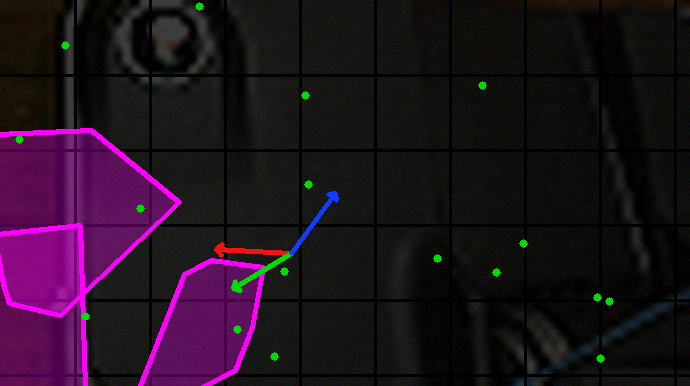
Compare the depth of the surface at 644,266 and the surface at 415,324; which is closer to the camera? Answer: The surface at 415,324.
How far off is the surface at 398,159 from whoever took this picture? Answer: Around 506 mm.
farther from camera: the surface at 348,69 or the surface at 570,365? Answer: The surface at 348,69.
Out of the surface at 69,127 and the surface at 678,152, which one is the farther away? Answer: The surface at 678,152.
